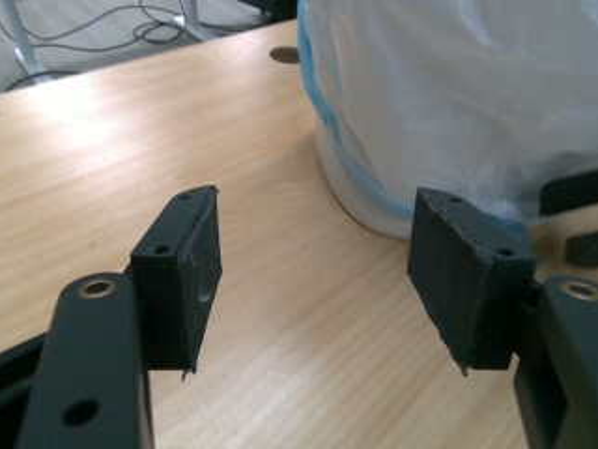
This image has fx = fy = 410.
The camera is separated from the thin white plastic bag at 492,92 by 8 inches.
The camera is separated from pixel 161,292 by 3 inches.
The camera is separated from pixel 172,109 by 16 inches.
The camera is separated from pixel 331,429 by 8 inches.
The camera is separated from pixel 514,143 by 9 inches.
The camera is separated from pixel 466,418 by 9 inches.
